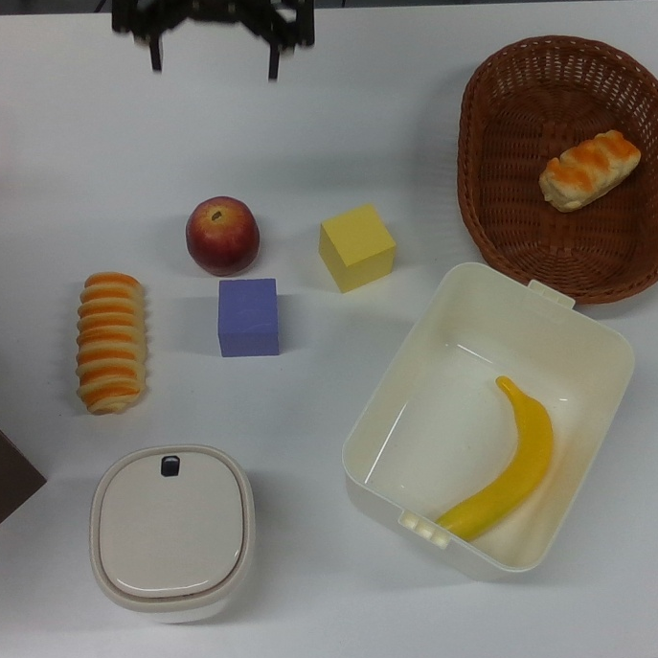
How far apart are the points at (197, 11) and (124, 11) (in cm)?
5.5
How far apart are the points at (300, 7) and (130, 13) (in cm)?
12.3
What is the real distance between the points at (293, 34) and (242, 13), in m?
0.05
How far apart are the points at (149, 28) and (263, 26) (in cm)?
8.5
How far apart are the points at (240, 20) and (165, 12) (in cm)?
5.7
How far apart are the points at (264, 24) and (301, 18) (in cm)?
2.8
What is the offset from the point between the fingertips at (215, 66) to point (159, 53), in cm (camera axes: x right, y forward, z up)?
-4.0, -2.4, 0.3
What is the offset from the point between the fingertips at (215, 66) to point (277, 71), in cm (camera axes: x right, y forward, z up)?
5.1, -0.4, -0.5
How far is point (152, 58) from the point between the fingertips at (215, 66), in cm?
5.2
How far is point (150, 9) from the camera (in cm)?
64.0
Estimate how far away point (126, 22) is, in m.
0.63
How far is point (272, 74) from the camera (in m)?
0.68
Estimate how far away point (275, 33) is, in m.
0.64
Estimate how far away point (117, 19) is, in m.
0.62
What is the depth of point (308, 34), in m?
0.64
